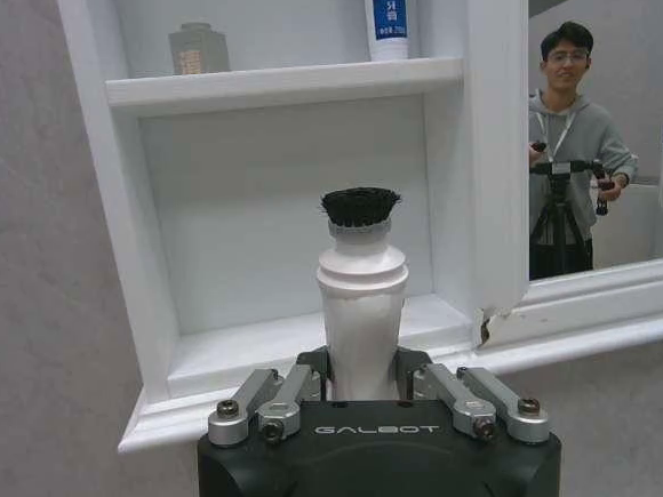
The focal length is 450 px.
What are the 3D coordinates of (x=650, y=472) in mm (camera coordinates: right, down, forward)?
(436, 306, 596)

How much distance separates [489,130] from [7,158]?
39.7 cm

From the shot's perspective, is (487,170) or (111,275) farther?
(111,275)

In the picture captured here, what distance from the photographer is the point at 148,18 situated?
0.373 m

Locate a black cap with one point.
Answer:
(361,207)

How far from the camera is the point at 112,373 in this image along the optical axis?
17.02 inches

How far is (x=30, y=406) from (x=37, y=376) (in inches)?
1.25

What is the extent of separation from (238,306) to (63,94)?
0.237 m

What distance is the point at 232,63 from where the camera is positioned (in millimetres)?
392

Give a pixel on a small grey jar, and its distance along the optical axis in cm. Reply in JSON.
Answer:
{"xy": [198, 47], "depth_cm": 34.5}

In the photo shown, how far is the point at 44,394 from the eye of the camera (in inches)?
16.79

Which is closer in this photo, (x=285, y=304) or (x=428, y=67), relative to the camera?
(x=428, y=67)

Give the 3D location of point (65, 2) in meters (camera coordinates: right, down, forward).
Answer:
(-0.167, -0.154, 0.287)

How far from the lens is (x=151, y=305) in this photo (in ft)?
1.103

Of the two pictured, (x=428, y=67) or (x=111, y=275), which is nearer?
(x=428, y=67)

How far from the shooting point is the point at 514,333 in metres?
0.383

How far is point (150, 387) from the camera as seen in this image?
344 mm

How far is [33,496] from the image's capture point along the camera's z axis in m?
0.446

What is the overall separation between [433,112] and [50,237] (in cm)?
36.2
